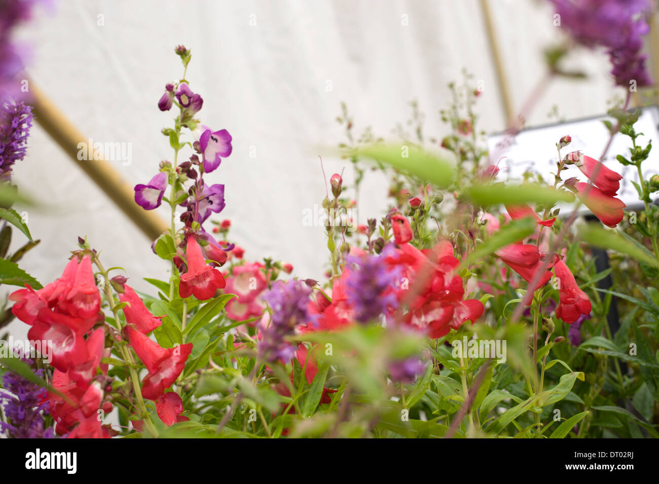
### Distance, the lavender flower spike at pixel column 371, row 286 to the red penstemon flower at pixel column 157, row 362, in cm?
Roughly 19.4 cm in a straight line.

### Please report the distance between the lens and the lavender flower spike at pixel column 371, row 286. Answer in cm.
Roughly 33.6 cm from the viewpoint.

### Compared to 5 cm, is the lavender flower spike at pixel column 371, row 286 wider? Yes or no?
No

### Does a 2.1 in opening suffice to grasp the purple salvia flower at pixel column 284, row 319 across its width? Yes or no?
Yes

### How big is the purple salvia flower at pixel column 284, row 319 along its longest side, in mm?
About 45 mm.

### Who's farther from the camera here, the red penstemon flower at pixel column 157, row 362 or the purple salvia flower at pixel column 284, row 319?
The red penstemon flower is further away.

